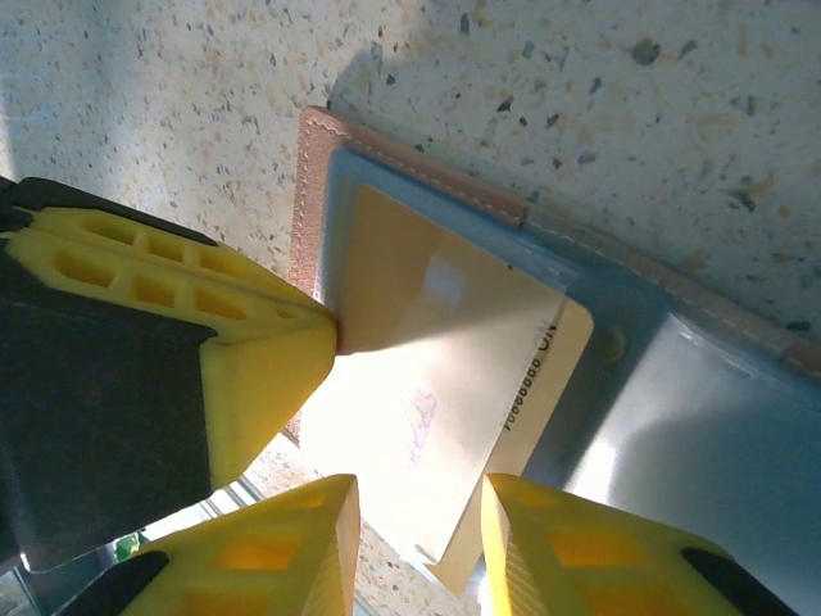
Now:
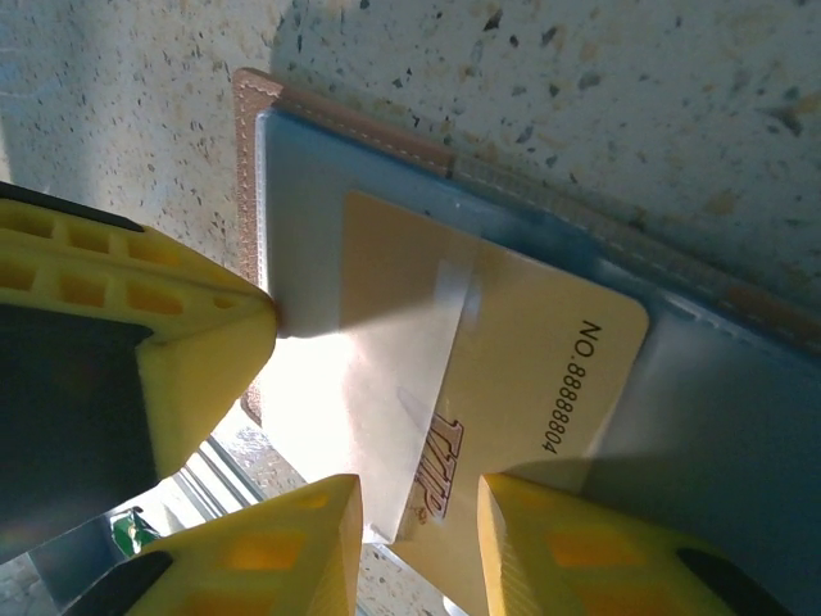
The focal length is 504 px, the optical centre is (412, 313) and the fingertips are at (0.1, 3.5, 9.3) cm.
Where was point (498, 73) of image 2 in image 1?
[509, 146]
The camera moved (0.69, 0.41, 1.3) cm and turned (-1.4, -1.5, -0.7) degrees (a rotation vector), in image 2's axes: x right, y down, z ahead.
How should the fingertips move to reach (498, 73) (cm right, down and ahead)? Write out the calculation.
In image 1: (509, 146)
Lens distortion: small
With the camera's turn undone = (509, 146) rotated by (1.4, 1.5, 0.7) degrees = (526, 133)
Shift in y = 133 - 73 = 60 px
Pixels from centre = 133 - 313 = -180 px
Depth = (focal length · move down - pixels from centre · move ahead) / shift = (504 · 0.41 - (-180) · 1.3) / 60 = (206.64 - (-234)) / 60 = 440.64 / 60 = 7.3 cm
Right of the camera = (x - centre x) · depth / focal length = (498 - 412) · 7.3 / 504 = 1.2 cm
Down from the camera = (y - centre y) · depth / focal length = (73 - 313) · 7.3 / 504 = -3.5 cm
Offset = (right, down, depth) - fingertips = (1.2, -3.5, 7.3) - (0.1, 3.5, 9.3) = (1.1, -7.0, -2.0) cm
Between the fingers? no
